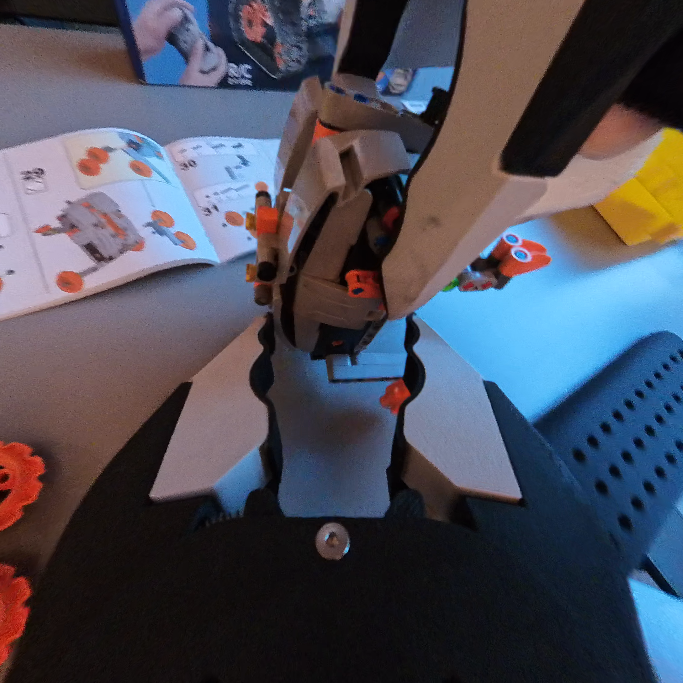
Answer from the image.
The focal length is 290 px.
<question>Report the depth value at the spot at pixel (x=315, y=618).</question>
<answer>Seen from the camera, the spot at pixel (x=315, y=618) lies at a depth of 42 millimeters.</answer>
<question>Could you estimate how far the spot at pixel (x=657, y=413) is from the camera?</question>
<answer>The spot at pixel (x=657, y=413) has a depth from the camera of 245 millimeters.</answer>
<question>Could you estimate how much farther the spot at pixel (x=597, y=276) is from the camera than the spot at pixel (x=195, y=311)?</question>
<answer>From the viewpoint, the spot at pixel (x=597, y=276) is farther than the spot at pixel (x=195, y=311) by approximately 154 millimeters.</answer>
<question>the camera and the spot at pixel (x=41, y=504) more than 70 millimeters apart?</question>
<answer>yes</answer>
